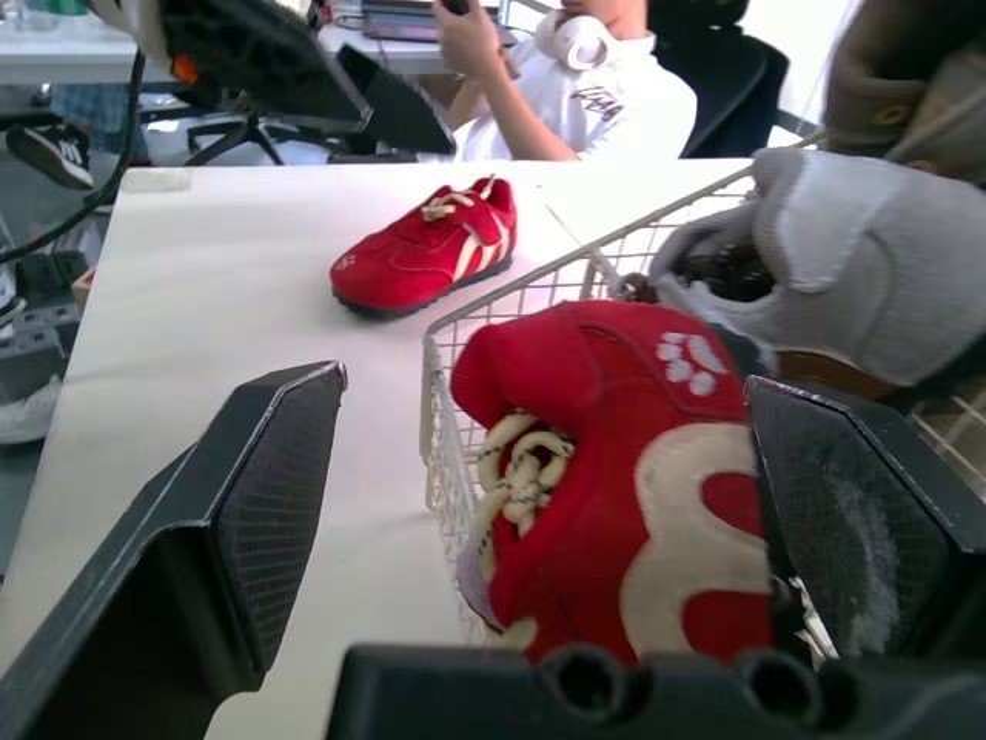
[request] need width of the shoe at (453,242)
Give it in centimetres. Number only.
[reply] 6.1
